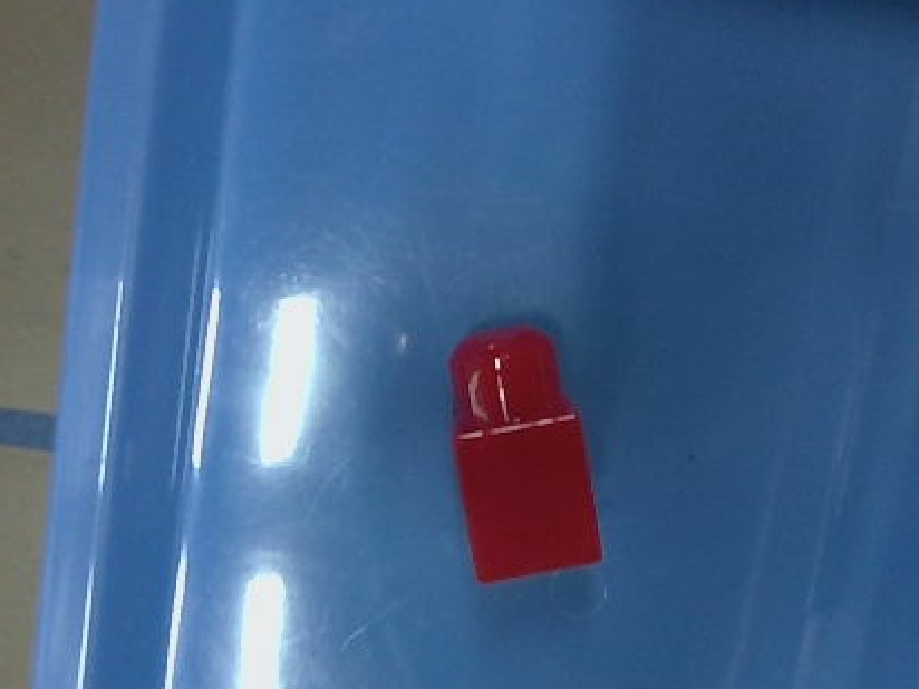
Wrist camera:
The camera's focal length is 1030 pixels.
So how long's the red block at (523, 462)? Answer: Approximately 60 millimetres
